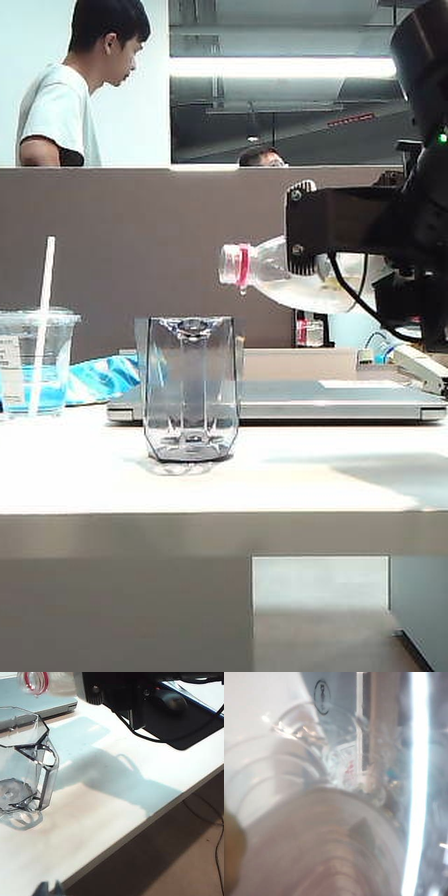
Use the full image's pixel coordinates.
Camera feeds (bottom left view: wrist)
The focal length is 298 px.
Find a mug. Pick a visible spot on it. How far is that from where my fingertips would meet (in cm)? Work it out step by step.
Where the fingertips would meet: at (50, 894), depth ≈ 9.5 cm
Mug: at (16, 761), depth ≈ 30.3 cm
Ahead = object depth − fingertip depth = 30.3 − 9.5 = 20.8 cm
Right of the fingertips ≈ -5.5 cm
Down from the fingertips ≈ -5.1 cm
Straight-line distance = √(ahead² + right² + down²) = √(20.8² + (-5.5)² + (-5.1)²) = 22.1 cm
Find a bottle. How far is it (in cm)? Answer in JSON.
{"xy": [39, 679], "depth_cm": 33.3}
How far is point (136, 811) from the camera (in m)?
0.396
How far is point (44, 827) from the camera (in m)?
0.350
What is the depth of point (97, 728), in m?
0.543
